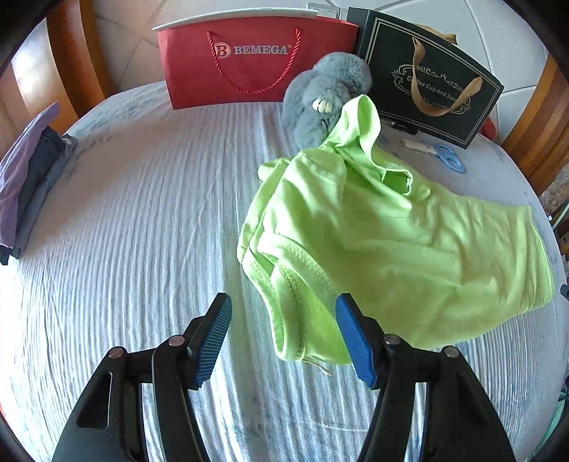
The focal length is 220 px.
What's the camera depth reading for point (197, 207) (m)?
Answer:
0.197 metres
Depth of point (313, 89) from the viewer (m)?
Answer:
0.199 metres
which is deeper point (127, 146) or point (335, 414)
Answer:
point (127, 146)
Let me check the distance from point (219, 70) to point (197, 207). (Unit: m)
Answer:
0.200 metres
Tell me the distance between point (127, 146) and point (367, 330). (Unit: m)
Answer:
0.357 metres
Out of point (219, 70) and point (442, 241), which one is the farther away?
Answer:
point (219, 70)
